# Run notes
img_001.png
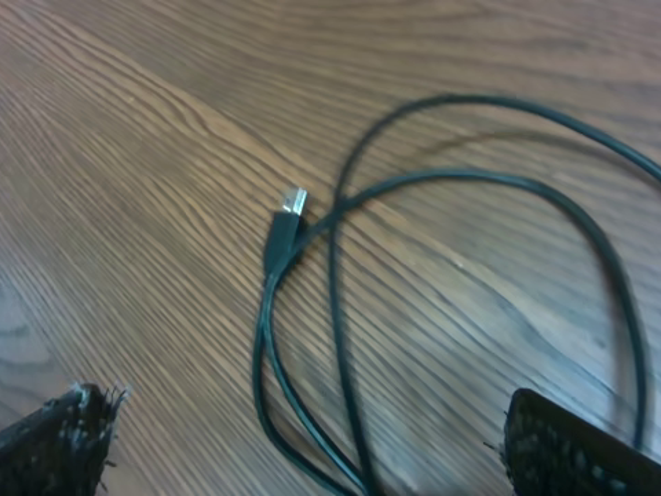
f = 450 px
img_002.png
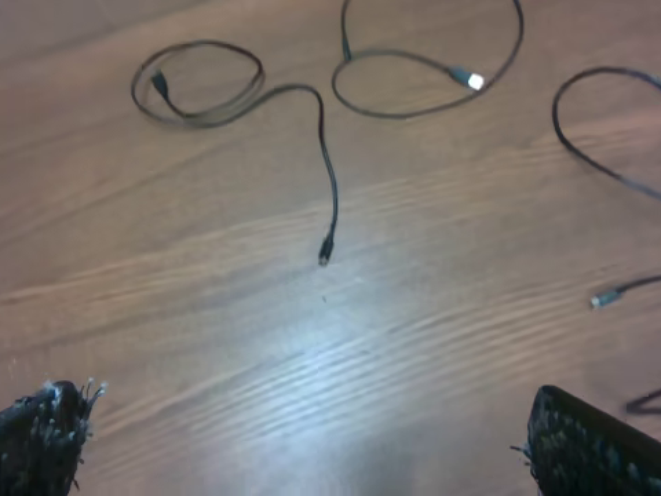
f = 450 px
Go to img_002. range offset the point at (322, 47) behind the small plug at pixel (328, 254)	10.1 cm
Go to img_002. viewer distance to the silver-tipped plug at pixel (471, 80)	56.2 cm
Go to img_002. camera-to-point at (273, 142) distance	56.3 cm
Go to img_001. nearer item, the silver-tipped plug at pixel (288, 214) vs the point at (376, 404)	The point at (376, 404)
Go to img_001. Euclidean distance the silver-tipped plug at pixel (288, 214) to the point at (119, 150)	13.6 cm
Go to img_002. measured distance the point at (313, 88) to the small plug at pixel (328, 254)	23.0 cm
